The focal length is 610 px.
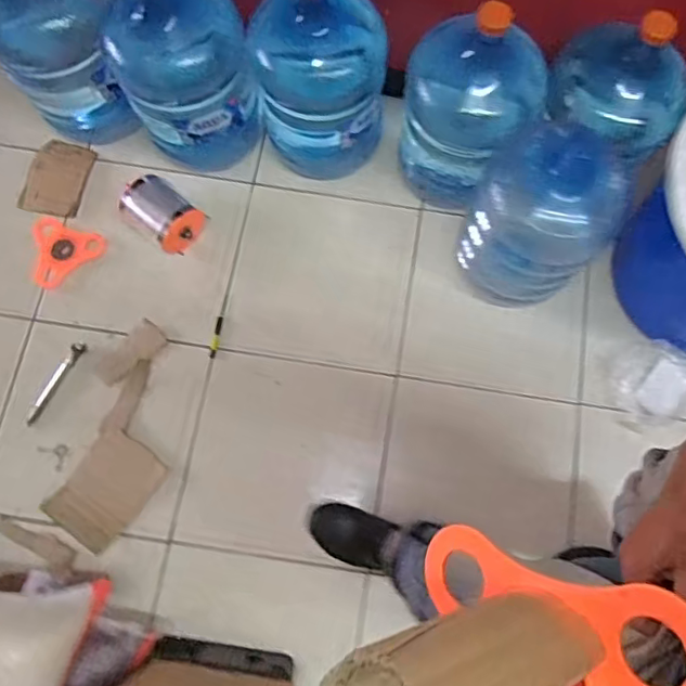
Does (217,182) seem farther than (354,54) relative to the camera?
Yes

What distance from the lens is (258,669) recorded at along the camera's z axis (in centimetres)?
112.2

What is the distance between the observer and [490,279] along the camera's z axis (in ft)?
4.147

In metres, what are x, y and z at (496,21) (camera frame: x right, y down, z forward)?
(0.259, -0.539, 0.975)

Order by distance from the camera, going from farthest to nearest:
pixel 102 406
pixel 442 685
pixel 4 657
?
pixel 102 406
pixel 4 657
pixel 442 685

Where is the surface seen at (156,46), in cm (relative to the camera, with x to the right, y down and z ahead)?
(-35.9, -58.2, 118.9)

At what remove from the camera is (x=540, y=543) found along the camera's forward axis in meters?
1.262

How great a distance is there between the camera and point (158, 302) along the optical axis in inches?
55.03

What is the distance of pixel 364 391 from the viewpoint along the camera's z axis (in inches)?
53.06

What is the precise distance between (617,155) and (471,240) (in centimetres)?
32.7

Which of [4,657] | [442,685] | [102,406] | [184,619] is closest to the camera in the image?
[442,685]

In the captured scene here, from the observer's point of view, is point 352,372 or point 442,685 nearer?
point 442,685

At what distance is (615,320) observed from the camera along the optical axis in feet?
4.300

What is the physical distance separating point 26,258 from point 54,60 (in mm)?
454

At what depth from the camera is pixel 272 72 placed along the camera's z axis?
118.7 centimetres

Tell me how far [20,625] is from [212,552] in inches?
14.91

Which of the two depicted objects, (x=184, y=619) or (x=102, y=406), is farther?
(x=102, y=406)

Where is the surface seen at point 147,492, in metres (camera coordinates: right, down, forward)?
(-0.395, 0.304, 1.303)

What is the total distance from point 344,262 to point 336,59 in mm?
435

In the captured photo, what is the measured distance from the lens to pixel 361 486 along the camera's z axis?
130.6 centimetres

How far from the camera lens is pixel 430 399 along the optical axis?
4.369ft

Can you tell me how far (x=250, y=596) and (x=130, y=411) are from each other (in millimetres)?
451

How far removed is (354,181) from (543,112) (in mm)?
506
